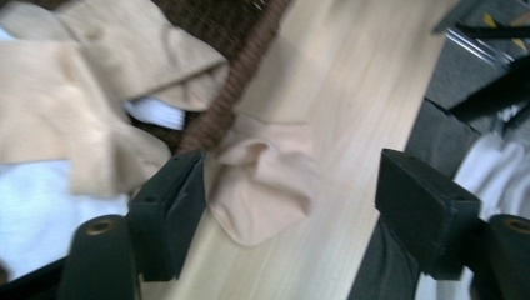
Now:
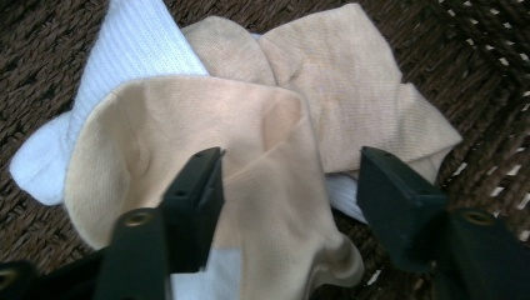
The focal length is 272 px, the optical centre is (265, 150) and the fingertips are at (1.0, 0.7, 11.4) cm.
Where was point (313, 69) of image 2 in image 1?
[108, 30]
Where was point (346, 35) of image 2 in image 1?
[123, 4]
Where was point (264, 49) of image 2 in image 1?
[62, 21]
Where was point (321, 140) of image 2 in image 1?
[123, 76]
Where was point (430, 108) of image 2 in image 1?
[195, 40]
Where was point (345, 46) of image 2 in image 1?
[123, 11]
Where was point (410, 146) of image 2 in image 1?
[183, 67]
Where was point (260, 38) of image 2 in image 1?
[61, 14]
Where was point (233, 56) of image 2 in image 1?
[34, 27]
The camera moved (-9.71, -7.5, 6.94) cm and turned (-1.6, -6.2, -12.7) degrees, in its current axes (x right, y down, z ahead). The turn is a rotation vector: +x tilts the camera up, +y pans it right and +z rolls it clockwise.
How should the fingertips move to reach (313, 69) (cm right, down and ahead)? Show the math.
In image 1: (108, 30)
Lens distortion: small
With the camera's turn undone = (108, 30) rotated by (1.6, 6.2, 12.7) degrees = (172, 0)
Shift in x = 172 - 313 = -141 px
Pixels from centre = 172 - 265 = -93 px
Depth = (focal length · move right - pixels from centre · move ahead) / shift = (272 · (-9.71) - (-93) · 6.94) / (-141) = (-2641.12 - (-645.42)) / (-141) = -1995.7 / (-141) = 14.2 cm
Right of the camera = (x - centre x) · depth / focal length = (313 - 265) · 14.2 / 272 = 2.5 cm
Down from the camera = (y - centre y) · depth / focal length = (69 - 150) · 14.2 / 272 = -4.2 cm
Offset = (right, down, depth) - fingertips = (2.5, -4.2, 14.2) - (1.0, 0.7, 11.4) = (1.5, -4.9, 2.8) cm
Is that point where the fingertips would close? no
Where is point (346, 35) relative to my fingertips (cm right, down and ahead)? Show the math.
In image 1: (123, 4)
Lens distortion: small
With the camera's turn undone = (123, 4) rotated by (1.6, 6.2, 12.7) degrees = (191, -23)
Shift in x = 191 - 346 = -155 px
Pixels from centre = 191 - 265 = -74 px
Depth = (focal length · move right - pixels from centre · move ahead) / shift = (272 · (-9.71) - (-74) · 6.94) / (-155) = (-2641.12 - (-513.56)) / (-155) = -2127.56 / (-155) = 13.7 cm
Right of the camera = (x - centre x) · depth / focal length = (346 - 265) · 13.7 / 272 = 4.1 cm
Down from the camera = (y - centre y) · depth / focal length = (35 - 150) · 13.7 / 272 = -5.8 cm
Offset = (right, down, depth) - fingertips = (4.1, -5.8, 13.7) - (1.0, 0.7, 11.4) = (3.1, -6.5, 2.3) cm
Is that point where the fingertips would close? no
